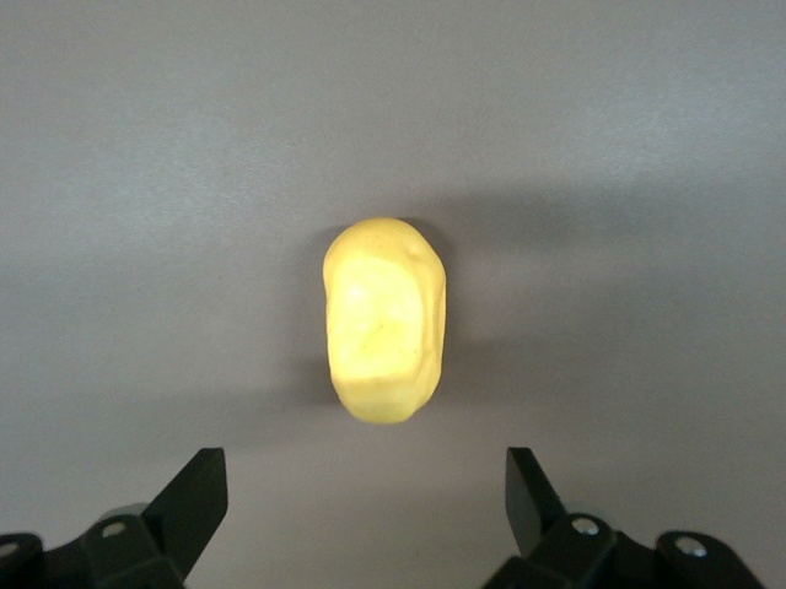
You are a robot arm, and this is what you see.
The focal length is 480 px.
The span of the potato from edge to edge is 0.05 meters.
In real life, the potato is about 0.09 meters long.
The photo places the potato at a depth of 0.20 meters.
